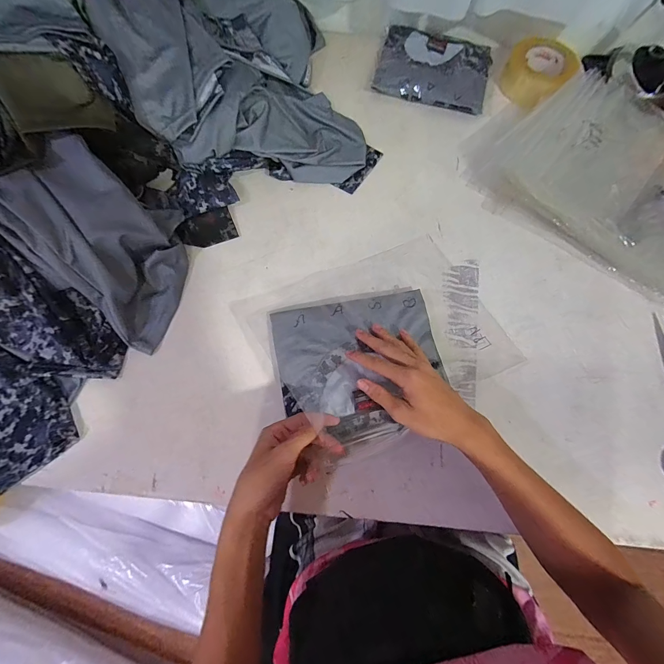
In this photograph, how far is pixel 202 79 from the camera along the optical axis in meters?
0.48

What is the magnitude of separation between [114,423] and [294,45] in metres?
0.71

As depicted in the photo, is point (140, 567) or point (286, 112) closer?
point (286, 112)

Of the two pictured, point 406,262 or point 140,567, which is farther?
point 140,567

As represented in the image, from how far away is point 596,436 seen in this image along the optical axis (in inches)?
17.49

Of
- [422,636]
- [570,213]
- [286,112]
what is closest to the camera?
[422,636]

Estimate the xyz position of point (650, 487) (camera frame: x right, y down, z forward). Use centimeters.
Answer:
(41.5, 20.3, 42.0)

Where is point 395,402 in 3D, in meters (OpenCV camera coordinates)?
(0.072, 0.079, 0.365)

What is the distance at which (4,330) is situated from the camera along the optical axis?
16.84 inches

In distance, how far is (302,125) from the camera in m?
0.58

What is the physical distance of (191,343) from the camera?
0.47 m

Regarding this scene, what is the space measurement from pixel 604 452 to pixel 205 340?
579 mm

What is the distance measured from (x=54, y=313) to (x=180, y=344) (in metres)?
0.15

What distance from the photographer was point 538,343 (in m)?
0.48

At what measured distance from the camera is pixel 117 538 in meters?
0.99

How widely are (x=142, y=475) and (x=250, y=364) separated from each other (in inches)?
7.61

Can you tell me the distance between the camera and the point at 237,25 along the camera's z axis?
573mm

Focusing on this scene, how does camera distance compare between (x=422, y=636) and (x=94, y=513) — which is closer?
(x=422, y=636)

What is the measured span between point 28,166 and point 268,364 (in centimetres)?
38.5

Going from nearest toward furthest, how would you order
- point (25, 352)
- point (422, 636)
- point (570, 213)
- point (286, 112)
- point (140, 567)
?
point (422, 636) < point (25, 352) < point (570, 213) < point (286, 112) < point (140, 567)

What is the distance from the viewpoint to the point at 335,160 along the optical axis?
0.57 metres

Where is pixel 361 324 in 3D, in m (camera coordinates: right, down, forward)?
(0.041, -0.010, 0.451)

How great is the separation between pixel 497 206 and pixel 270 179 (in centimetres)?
40.2
